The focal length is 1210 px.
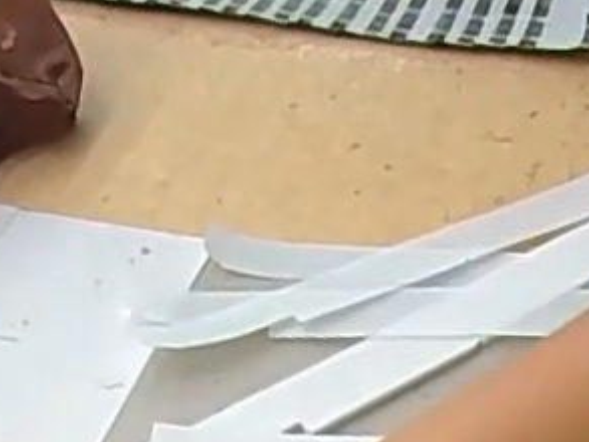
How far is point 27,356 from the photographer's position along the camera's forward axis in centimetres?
44.5

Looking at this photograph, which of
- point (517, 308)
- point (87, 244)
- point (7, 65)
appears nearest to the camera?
point (517, 308)

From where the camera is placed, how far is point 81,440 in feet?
1.347

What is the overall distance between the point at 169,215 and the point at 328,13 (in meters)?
0.183

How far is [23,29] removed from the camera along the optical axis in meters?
0.573

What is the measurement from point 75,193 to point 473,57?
210 millimetres

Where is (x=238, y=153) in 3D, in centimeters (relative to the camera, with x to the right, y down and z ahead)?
(-2.5, -3.0, 54.3)

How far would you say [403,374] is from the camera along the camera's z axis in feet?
1.403

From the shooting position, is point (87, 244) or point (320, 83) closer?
point (87, 244)

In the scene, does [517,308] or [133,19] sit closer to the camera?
[517,308]

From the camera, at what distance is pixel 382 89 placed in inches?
23.05

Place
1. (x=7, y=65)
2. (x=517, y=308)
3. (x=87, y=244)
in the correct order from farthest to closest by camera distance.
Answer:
(x=7, y=65) > (x=87, y=244) > (x=517, y=308)

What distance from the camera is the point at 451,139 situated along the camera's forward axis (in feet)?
1.787

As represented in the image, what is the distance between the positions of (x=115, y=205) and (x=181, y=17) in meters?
0.161

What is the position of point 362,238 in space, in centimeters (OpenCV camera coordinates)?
(2.8, 0.7, 50.0)

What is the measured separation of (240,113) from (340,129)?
0.049 meters

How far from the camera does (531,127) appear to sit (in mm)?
554

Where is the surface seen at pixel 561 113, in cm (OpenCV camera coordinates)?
(12.4, -5.0, 56.2)

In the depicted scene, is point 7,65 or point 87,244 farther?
point 7,65

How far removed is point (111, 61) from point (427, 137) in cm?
17.0

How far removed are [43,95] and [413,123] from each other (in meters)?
0.168

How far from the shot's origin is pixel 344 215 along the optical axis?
0.509m

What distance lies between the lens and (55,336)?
1.492 feet
